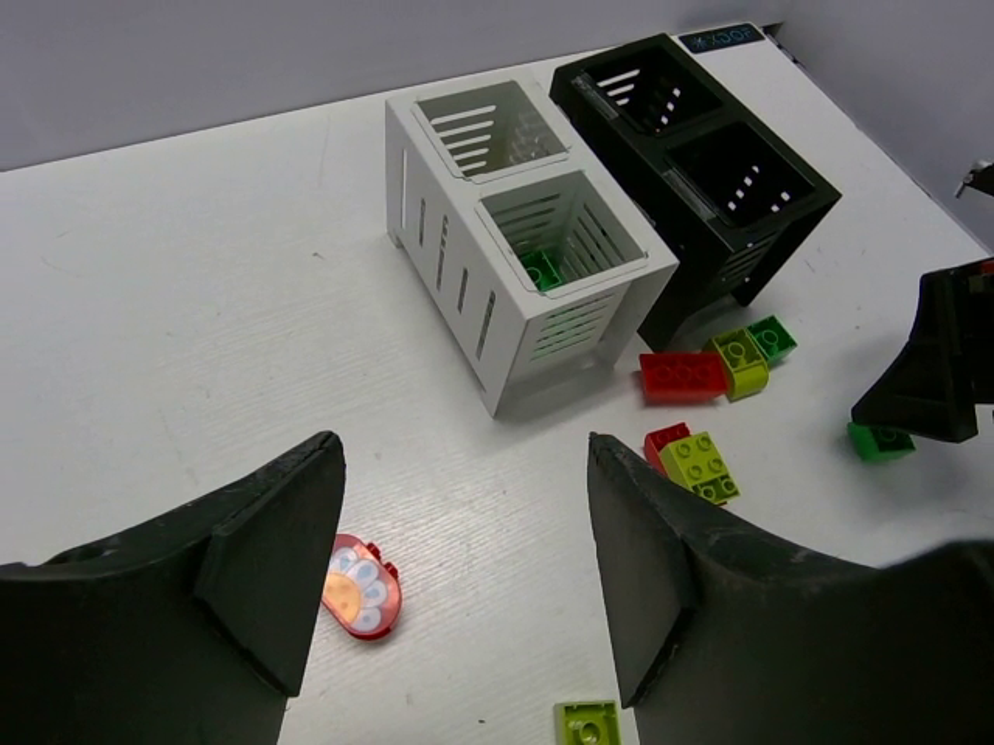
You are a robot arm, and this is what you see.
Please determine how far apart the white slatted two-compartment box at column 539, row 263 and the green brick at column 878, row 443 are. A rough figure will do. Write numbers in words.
twenty-eight centimetres
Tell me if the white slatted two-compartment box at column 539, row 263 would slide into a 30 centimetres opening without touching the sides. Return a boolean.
true
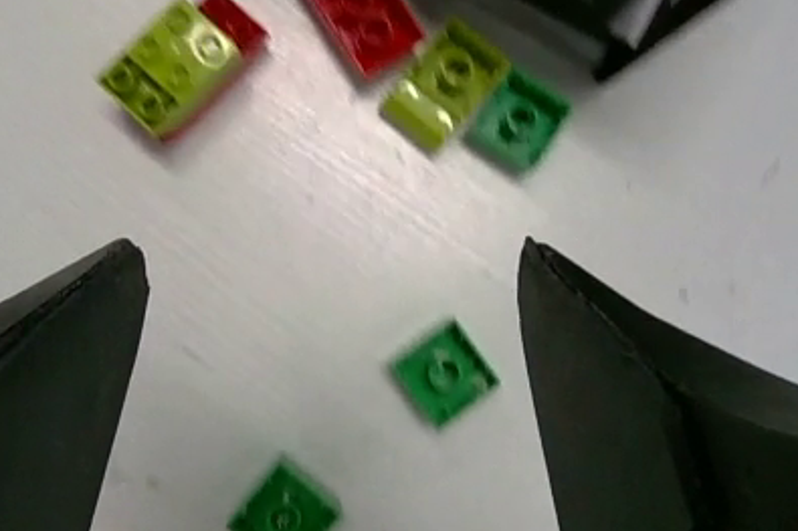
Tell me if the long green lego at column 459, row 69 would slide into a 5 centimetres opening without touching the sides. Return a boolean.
true
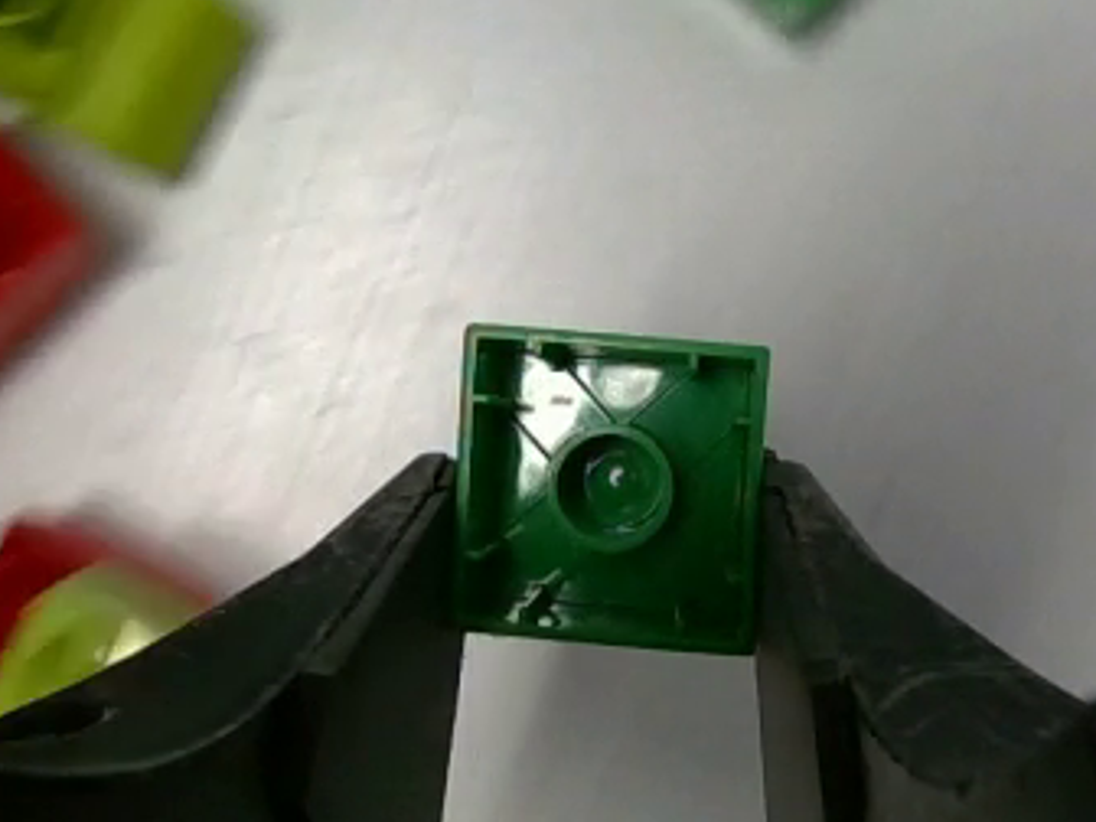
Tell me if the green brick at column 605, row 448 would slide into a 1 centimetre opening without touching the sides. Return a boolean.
false
